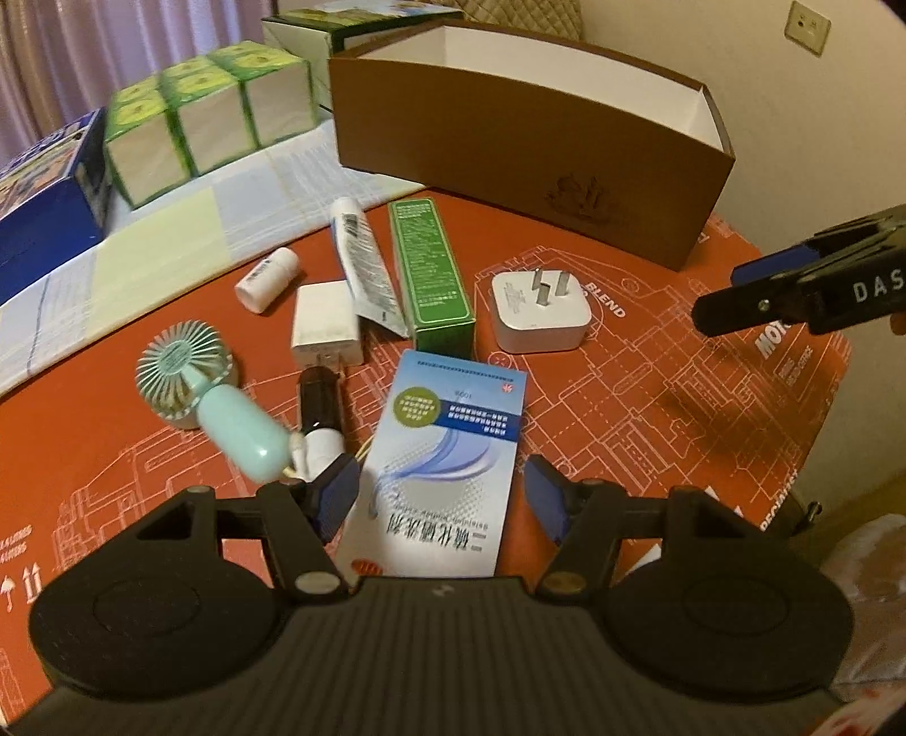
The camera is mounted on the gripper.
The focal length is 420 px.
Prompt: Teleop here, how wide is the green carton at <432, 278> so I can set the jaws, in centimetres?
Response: ~3 cm

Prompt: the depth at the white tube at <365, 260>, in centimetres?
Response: ~28 cm

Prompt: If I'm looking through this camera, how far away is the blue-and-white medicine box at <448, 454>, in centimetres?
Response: ~18 cm

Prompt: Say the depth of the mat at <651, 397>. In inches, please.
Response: ~10 in

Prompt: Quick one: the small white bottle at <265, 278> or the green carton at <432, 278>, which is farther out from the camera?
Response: the small white bottle

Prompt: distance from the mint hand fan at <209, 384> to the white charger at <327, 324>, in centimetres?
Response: ~8 cm

